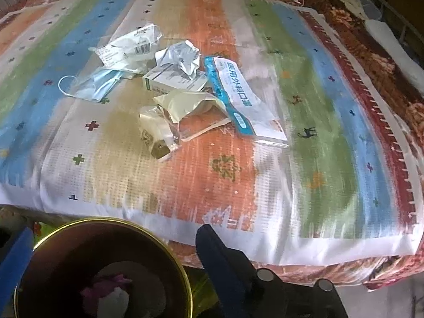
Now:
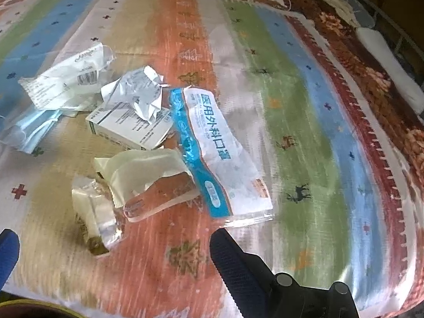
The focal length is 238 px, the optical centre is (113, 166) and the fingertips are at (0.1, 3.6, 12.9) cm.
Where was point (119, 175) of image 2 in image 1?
[174, 102]
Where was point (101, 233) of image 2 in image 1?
[163, 139]
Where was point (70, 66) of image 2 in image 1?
[130, 39]
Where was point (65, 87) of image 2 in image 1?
[124, 55]
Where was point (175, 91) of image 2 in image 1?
[208, 58]
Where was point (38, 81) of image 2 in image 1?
[107, 48]
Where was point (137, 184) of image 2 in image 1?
[187, 106]
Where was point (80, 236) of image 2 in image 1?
[144, 149]
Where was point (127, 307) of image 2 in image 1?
[182, 206]
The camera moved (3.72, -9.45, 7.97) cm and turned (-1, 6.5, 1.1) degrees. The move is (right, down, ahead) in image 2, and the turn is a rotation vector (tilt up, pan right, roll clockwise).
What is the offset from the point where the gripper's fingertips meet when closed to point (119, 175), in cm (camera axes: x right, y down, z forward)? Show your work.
Same point in image 1: (174, 102)
Lens distortion: small
Without the rotation = (174, 102) rotated by (1, -6.5, -1.1) degrees = (145, 98)
Disparity in y = 98 - 175 = -77 px
Pixels from centre = 98 - 166 = -68 px
Depth = (focal length × move down - pixels from centre × move ahead) / disparity = (238 × (-9.45) - (-68) × 7.97) / (-77) = (-2249.1 - (-541.96)) / (-77) = -1707.14 / (-77) = 22.2 cm
Right of the camera = (x - centre x) × depth / focal length = (119 - 113) × 22.2 / 238 = 0.6 cm
Down from the camera = (y - centre y) × depth / focal length = (175 - 166) × 22.2 / 238 = 0.8 cm
Offset = (right, down, depth) - fingertips = (0.6, 0.8, 22.2) - (0.1, 3.6, 12.9) = (0.5, -2.8, 9.3) cm
Between the fingers? no
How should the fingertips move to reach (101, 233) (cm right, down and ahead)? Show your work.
Same point in image 1: (163, 139)
Lens distortion: small
Without the rotation = (163, 139) rotated by (1, -6.5, -1.1) degrees = (135, 135)
Disparity in y = 135 - 233 = -98 px
Pixels from centre = 135 - 166 = -31 px
Depth = (focal length × move down - pixels from centre × move ahead) / disparity = (238 × (-9.45) - (-31) × 7.97) / (-98) = (-2249.1 - (-247.07)) / (-98) = -2002.03 / (-98) = 20.4 cm
Right of the camera ≈ -1.1 cm
Down from the camera ≈ 5.9 cm
Offset = (right, down, depth) - fingertips = (-1.1, 5.9, 20.4) - (0.1, 3.6, 12.9) = (-1.2, 2.3, 7.5) cm
Between the fingers? no
